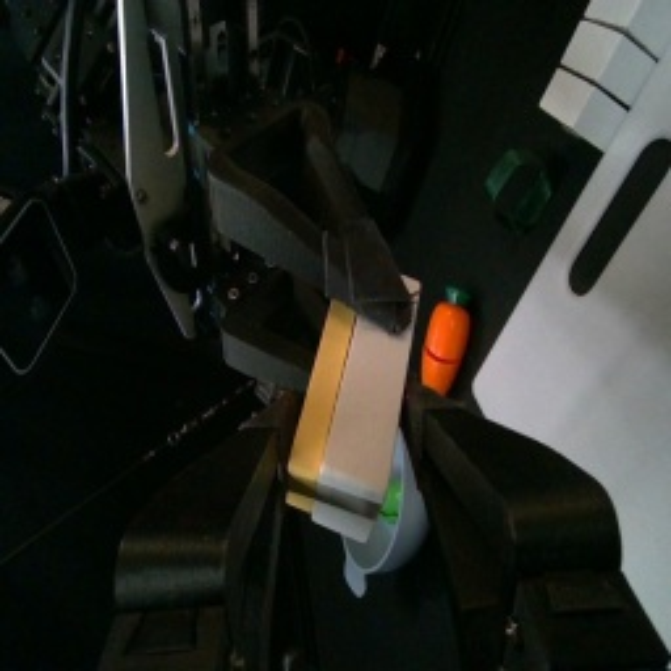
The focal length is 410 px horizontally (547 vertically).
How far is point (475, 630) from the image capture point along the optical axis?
0.099 meters

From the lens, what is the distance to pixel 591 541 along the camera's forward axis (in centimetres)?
7.1

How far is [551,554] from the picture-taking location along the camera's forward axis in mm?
71

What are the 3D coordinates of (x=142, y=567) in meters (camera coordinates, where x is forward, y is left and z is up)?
(0.069, 0.033, -0.029)

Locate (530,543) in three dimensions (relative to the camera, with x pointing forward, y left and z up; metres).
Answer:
(0.071, -0.034, -0.027)

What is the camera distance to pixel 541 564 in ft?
0.234

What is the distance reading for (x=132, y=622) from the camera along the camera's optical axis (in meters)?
0.069

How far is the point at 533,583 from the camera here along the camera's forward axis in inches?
2.79

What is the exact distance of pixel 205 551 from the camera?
0.070 m

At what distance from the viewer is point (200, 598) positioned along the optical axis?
0.069 m

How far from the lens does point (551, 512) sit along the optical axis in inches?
2.85
